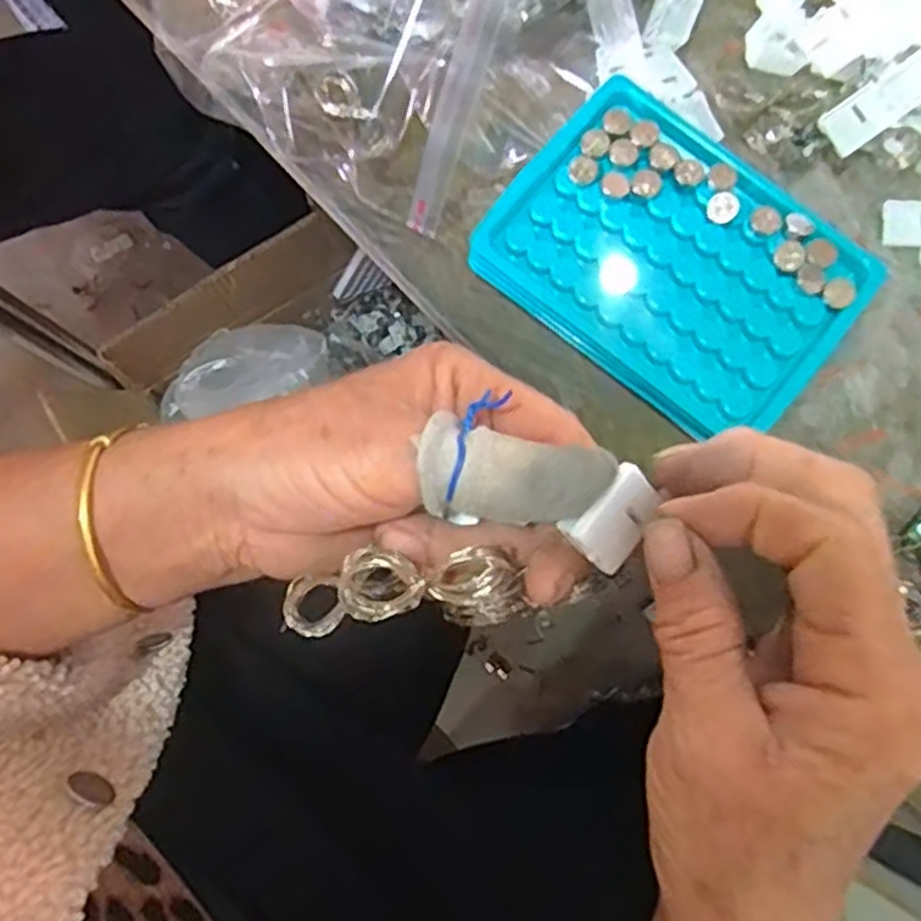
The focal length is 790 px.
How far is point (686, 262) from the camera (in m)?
0.30
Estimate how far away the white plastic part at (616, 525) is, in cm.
22.2
